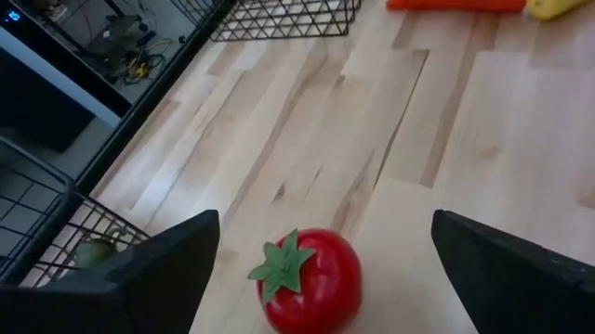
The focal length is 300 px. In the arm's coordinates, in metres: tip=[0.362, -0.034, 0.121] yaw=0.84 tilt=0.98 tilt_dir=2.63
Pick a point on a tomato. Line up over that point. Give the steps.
Tomato: pixel (311, 277)
Spot straight below the gripper: (375, 295)
Offset right in the picture ~ -0.028 m
Offset up in the picture ~ 0.000 m
Picture right, in the arm's axes = (cos(yaw), sin(yaw)) = (cos(0.84), sin(0.84)) = (0.667, 0.745)
Picture up, in the arm's axes = (-sin(yaw), cos(yaw)) = (-0.745, 0.667)
Move = offset right * picture right + offset up * picture up = -0.028 * (0.667, 0.745) + 0.000 * (-0.745, 0.667) = (-0.019, -0.021) m
Goal = tip + move = (0.362, -0.034) + (-0.019, -0.021) = (0.343, -0.055) m
Distance to move = sqrt((-0.019)**2 + (-0.021)**2) = 0.028 m
Lined up to begin with (within 0.02 m)? 0.028 >= 0.02, so no
